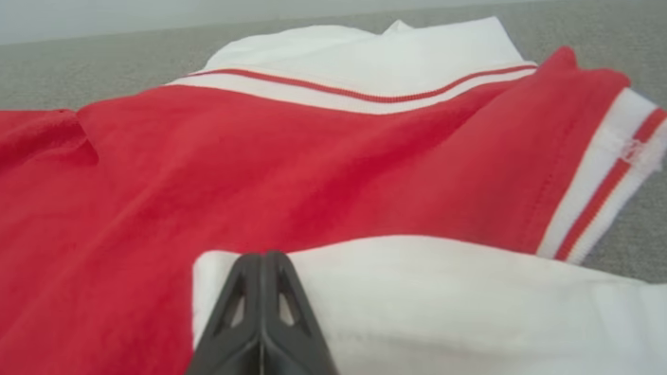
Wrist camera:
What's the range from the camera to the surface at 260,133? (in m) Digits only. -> 0.158
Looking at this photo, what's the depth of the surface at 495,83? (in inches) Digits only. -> 6.5
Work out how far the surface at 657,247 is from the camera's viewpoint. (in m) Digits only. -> 0.139
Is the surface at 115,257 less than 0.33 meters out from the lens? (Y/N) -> Y
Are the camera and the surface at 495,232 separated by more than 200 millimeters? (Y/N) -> N
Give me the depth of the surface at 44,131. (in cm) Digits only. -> 18.9
